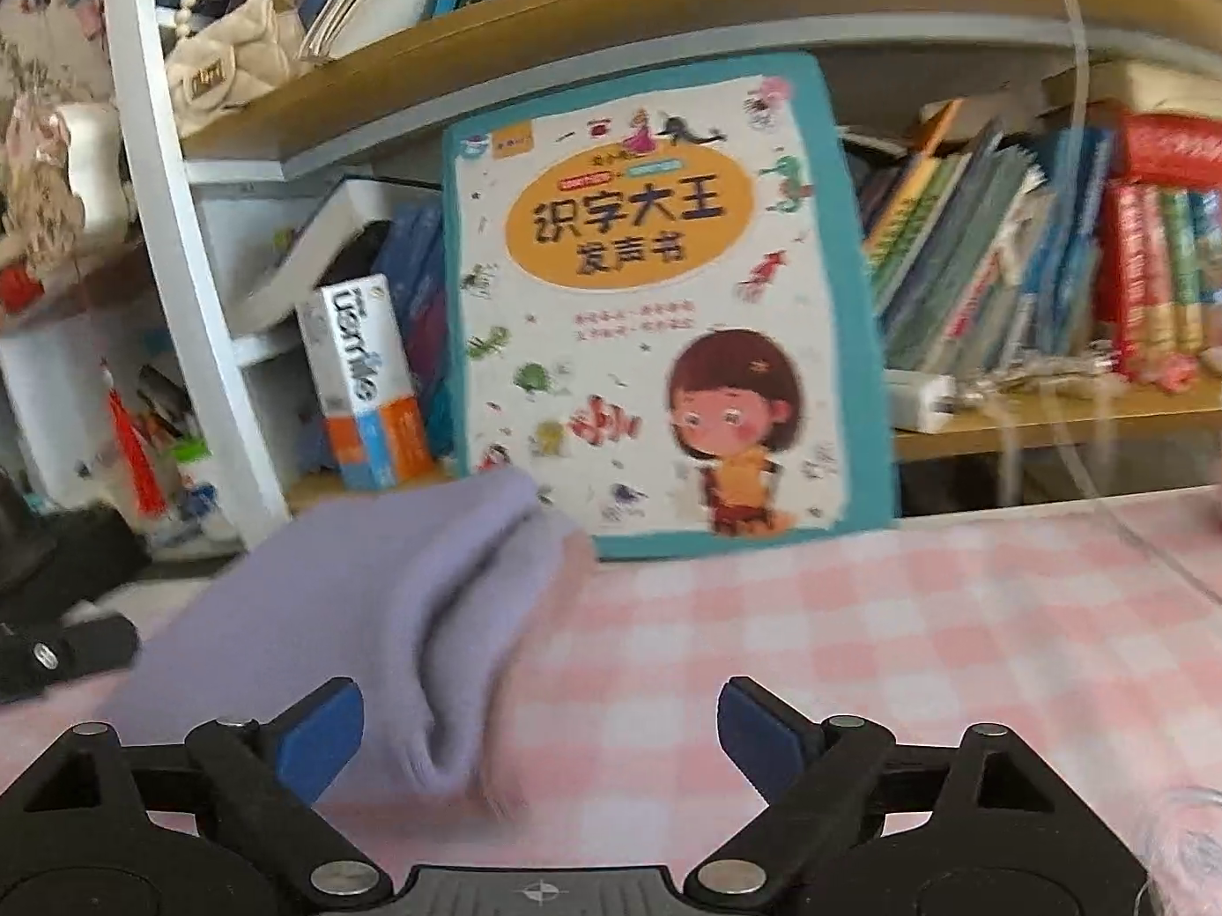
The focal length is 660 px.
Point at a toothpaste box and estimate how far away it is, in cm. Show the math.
Pixel: (366, 384)
Edge pixels: (318, 396), (409, 374)
Apparent size = sqrt((409 - 318)^2 + (396 - 374)^2) = 94 px
Physical size ≈ 6.5 cm
Distance from the camera = focal length * physical size / apparent size = 660 * 6.5 / 94 = 45.6 cm
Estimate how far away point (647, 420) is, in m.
0.341
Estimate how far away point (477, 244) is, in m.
0.371
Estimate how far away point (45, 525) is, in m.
0.508
